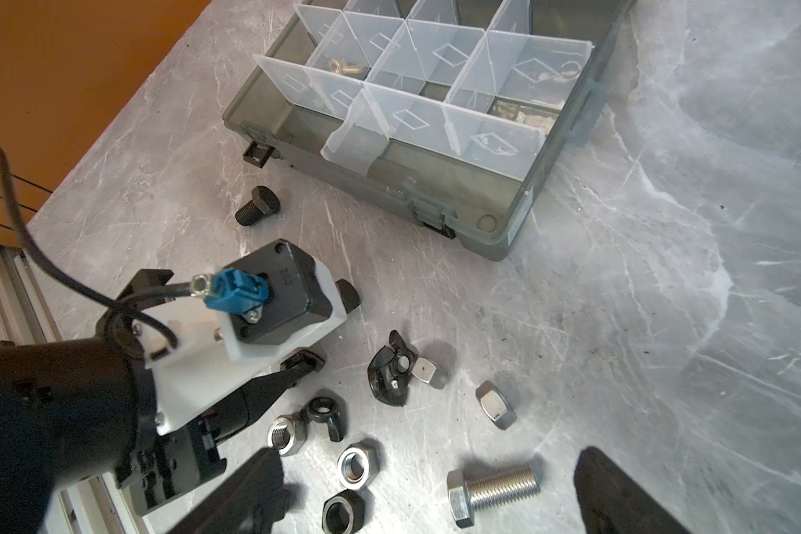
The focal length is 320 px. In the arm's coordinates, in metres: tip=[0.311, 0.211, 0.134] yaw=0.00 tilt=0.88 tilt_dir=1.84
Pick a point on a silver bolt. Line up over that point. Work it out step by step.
Silver bolt: pixel (500, 489)
Where the gripper would land: (482, 435)
Gap right in the picture ~ 0.010 m
Gap up in the picture ~ -0.024 m
Picture right, in the arm's axes = (cos(yaw), sin(yaw)) = (cos(0.00), sin(0.00)) = (1.000, 0.000)
Picture up, in the arm's axes = (-sin(yaw), cos(yaw)) = (0.000, 1.000)
Move = gap right * picture right + gap up * picture up = 0.010 * (1.000, 0.000) + (-0.024) * (0.000, 1.000) = (0.010, -0.024) m
New position = tip + move = (0.311, 0.211) + (0.010, -0.024) = (0.321, 0.187) m
Length of the move = sqrt(0.010**2 + (-0.024)**2) = 0.026 m
Already lined up (within 0.02 m)? 0.026 >= 0.02, so no
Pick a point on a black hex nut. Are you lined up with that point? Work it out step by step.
Black hex nut: pixel (343, 509)
Where the gripper would land: (482, 435)
Gap right in the picture ~ -0.094 m
Gap up in the picture ~ -0.043 m
Picture right, in the arm's axes = (cos(yaw), sin(yaw)) = (cos(0.00), sin(0.00)) = (1.000, 0.000)
Picture up, in the arm's axes = (-sin(yaw), cos(yaw)) = (0.000, 1.000)
Move = gap right * picture right + gap up * picture up = -0.094 * (1.000, 0.000) + (-0.043) * (0.000, 1.000) = (-0.094, -0.043) m
New position = tip + move = (0.311, 0.211) + (-0.094, -0.043) = (0.217, 0.168) m
Length of the move = sqrt((-0.094)**2 + (-0.043)**2) = 0.103 m
Lined up (within 0.02 m)? 0.103 >= 0.02, so no
